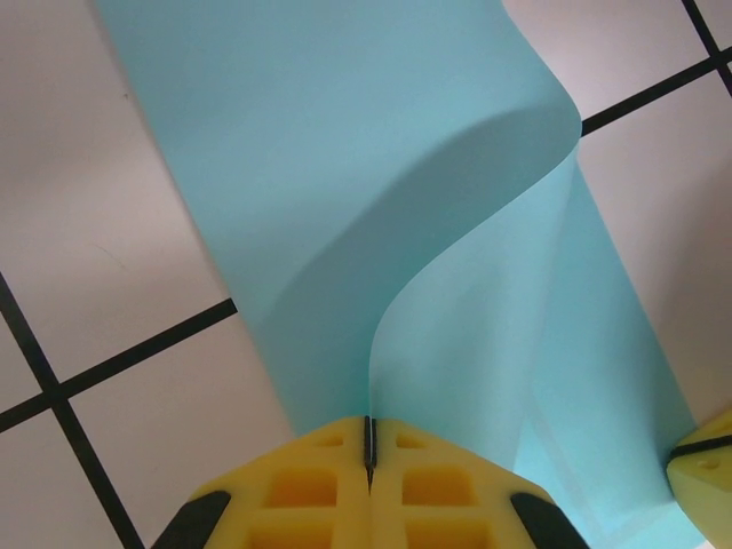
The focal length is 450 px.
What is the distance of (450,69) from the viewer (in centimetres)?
12.1

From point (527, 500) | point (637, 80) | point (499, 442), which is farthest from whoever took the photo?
point (637, 80)

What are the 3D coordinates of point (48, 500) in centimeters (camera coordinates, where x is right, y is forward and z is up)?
(-7.2, 10.2, -5.1)

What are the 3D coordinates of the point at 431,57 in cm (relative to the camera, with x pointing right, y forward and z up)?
(1.8, 12.0, 5.9)

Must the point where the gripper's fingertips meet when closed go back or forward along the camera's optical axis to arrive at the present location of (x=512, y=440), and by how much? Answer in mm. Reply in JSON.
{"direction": "forward", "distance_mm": 18}

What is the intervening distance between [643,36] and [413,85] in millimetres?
70

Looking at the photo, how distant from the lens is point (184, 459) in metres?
0.11

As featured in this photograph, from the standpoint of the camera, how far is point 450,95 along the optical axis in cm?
12.0

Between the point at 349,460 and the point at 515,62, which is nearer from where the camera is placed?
the point at 349,460

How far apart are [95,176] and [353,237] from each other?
0.210ft

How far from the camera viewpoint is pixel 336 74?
0.12 metres

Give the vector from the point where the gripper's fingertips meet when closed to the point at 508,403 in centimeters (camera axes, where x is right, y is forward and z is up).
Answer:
(3.2, 0.9, 0.5)

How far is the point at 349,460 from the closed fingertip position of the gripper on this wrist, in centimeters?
2.2

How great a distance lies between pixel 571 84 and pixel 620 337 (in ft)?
0.23

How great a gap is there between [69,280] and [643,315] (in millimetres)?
148

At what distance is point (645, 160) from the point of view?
0.415 feet

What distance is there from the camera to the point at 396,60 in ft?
0.39

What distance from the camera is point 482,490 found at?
65 mm

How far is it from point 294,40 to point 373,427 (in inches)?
3.80

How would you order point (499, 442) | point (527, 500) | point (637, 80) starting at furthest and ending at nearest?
point (637, 80), point (499, 442), point (527, 500)

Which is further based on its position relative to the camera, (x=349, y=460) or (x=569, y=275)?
(x=569, y=275)

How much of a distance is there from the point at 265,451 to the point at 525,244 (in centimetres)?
7.9

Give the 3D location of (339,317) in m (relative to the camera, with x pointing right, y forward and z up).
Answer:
(-0.006, 0.113, -0.010)

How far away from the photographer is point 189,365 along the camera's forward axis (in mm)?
108

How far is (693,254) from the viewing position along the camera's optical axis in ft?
0.41

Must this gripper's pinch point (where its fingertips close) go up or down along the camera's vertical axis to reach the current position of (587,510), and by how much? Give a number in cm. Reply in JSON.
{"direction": "down", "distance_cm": 2.7}
